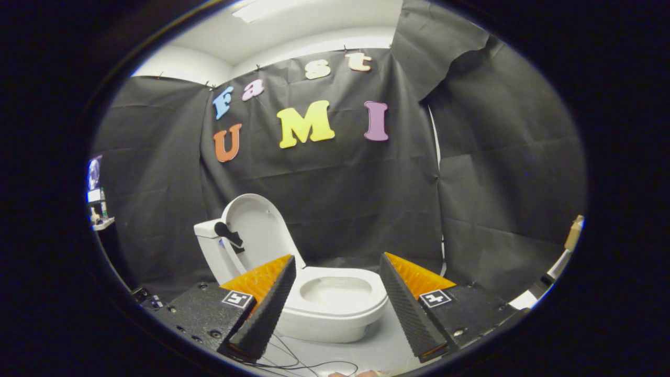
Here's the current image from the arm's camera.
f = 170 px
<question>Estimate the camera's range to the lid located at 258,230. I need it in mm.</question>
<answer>The lid located at 258,230 sits about 610 millimeters away.</answer>
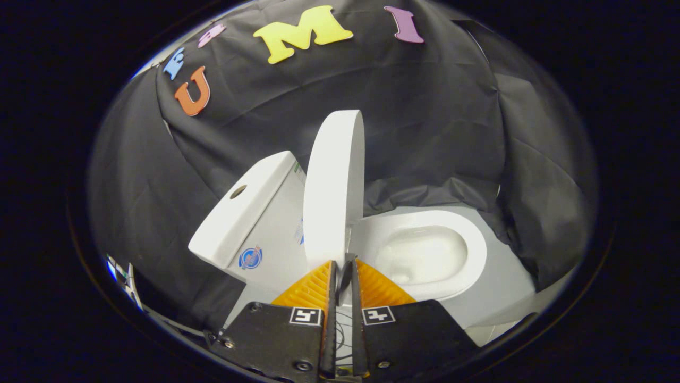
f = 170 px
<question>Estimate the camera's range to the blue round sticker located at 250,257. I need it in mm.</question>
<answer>The blue round sticker located at 250,257 sits about 246 millimeters away.</answer>
